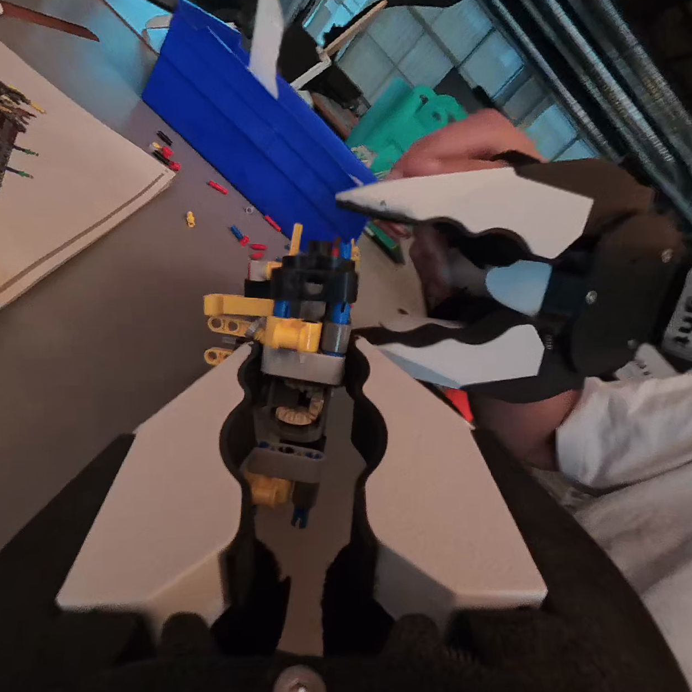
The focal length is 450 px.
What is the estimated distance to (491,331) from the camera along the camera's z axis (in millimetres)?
193

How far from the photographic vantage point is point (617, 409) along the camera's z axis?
16.97 inches

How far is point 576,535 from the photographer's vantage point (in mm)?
74

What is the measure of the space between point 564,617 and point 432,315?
192mm

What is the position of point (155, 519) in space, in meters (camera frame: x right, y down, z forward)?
(-0.032, 0.029, 0.070)

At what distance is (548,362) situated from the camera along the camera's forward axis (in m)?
0.207

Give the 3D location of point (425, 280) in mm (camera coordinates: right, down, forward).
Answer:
(44, -36, 265)

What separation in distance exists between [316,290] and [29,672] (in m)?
0.094

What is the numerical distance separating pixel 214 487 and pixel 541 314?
0.180m

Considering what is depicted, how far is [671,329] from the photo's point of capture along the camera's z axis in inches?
8.38

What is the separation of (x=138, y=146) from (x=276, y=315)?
38.7 centimetres

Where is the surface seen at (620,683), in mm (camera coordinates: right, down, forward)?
(33, 41, 54)

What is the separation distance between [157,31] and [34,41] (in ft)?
1.431

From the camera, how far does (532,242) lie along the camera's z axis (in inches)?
7.13

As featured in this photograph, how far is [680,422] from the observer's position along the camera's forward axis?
41.0 cm

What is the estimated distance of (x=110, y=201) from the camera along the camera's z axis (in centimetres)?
31.4

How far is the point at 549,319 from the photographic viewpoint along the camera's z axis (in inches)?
8.14
